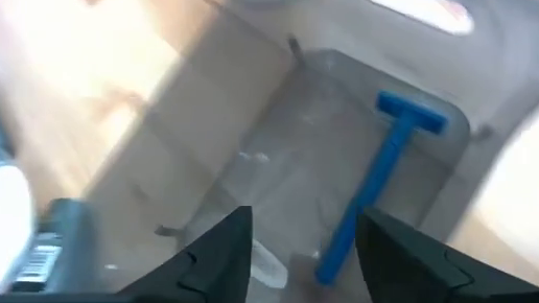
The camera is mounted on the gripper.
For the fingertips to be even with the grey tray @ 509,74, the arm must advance 10.7 cm.
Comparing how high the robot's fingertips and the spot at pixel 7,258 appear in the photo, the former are higher.
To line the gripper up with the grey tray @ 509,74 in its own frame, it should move 12.4 cm right and 3.6 cm up.
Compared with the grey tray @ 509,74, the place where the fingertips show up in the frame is lower.
